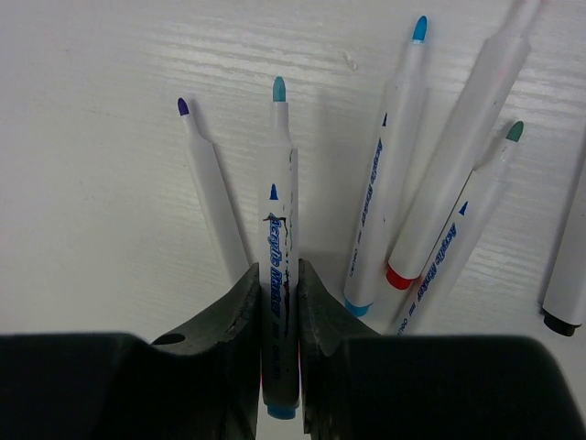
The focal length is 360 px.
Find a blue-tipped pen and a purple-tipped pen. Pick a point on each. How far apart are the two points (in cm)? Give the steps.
Blue-tipped pen: pixel (394, 165), depth ~ 12.9 cm
Purple-tipped pen: pixel (207, 182), depth ~ 15.3 cm
Offset across the image ~ 7.2 cm
Depth offset = 15.3 - 12.9 = 2.4 cm
Total distance = sqrt(offset across the image**2 + depth offset**2) = sqrt(7.2**2 + 2.4**2) = 7.6 cm
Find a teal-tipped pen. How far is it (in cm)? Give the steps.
Location: (276, 202)
Edges: (258, 248), (298, 247)
Apparent span = sqrt((298 - 258)**2 + (248 - 247)**2) = 40 px
Real span ~ 1.2 cm
Depth = focal length * real span / apparent span = 360 * 1.2 / 40 = 10.8 cm
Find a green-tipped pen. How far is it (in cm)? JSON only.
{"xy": [471, 220], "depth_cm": 12.8}
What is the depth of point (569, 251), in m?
0.124
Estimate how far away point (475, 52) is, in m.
0.117
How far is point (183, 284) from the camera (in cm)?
18.0
